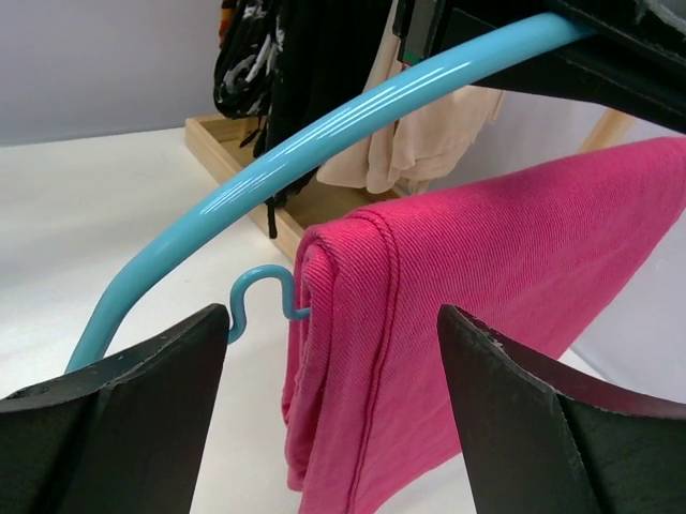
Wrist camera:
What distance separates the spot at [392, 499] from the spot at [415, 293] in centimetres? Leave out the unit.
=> 32.5
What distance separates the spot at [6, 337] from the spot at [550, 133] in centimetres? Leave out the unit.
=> 70.1
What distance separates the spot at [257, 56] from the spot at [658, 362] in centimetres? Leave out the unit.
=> 64.7
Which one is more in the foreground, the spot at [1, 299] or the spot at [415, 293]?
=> spot at [415, 293]
